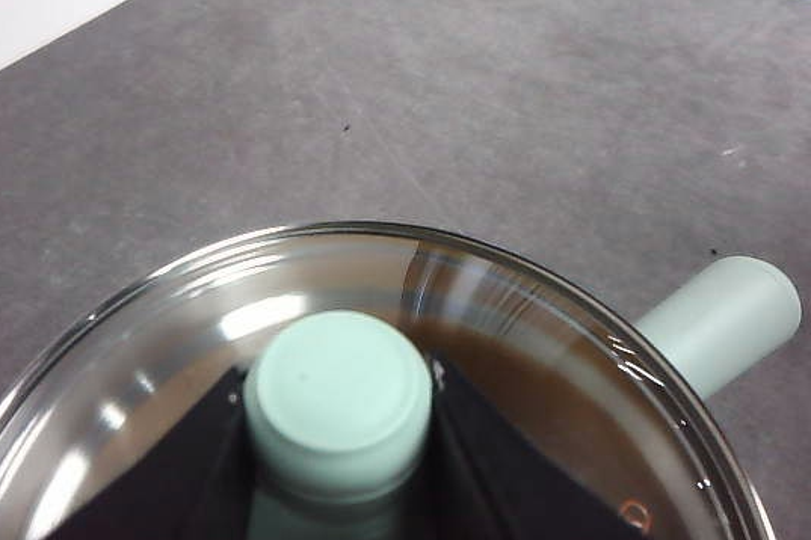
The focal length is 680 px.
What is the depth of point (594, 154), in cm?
45.8
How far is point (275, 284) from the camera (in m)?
0.179
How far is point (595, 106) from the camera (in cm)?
49.9
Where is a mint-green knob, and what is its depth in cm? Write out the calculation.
Position in the image: (339, 388)
Endpoints: (338, 311), (338, 503)
Size in the image = 503 - 311 = 192 px
True size: about 2.8 cm
Distance = focal length * true size / size in the image = 680 * 2.8 / 192 = 9.9 cm
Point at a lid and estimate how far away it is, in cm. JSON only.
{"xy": [564, 368], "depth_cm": 16.0}
